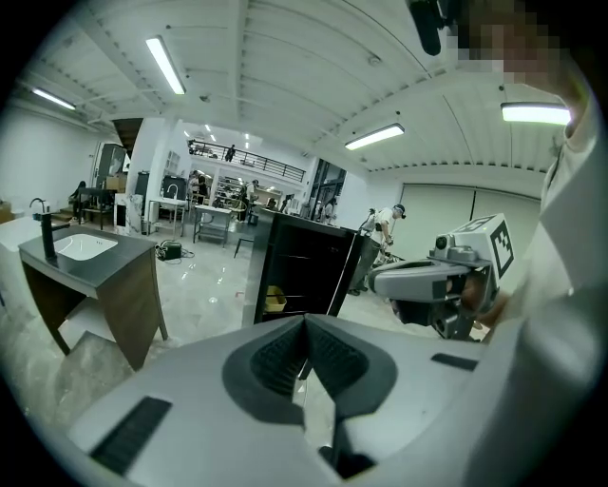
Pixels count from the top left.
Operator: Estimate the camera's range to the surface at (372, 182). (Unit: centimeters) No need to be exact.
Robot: I'd say 395 centimeters.
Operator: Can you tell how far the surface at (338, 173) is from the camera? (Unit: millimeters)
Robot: About 4512 millimeters from the camera.
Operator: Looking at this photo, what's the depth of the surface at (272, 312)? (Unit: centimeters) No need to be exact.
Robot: 67 centimeters.
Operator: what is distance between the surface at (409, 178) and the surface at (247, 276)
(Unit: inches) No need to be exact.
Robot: Around 167 inches, point to point.
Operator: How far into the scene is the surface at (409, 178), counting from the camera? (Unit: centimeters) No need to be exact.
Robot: 295 centimeters or so.
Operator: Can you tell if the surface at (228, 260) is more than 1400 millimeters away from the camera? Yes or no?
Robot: Yes.
